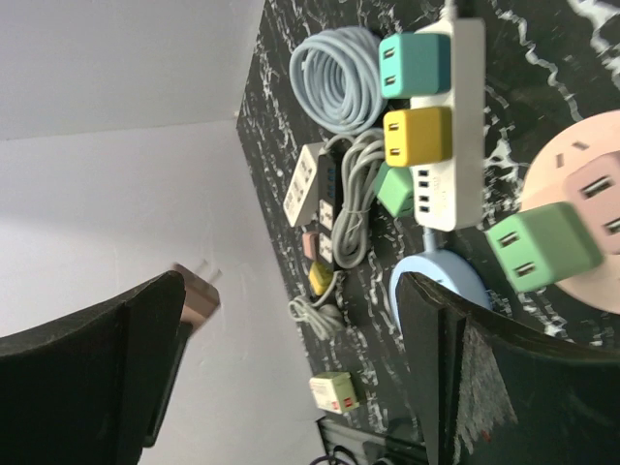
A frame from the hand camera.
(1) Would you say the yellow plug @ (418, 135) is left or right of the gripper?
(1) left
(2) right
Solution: 2
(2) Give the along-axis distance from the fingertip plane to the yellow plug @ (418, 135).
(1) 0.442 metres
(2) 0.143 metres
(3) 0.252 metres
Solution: 2
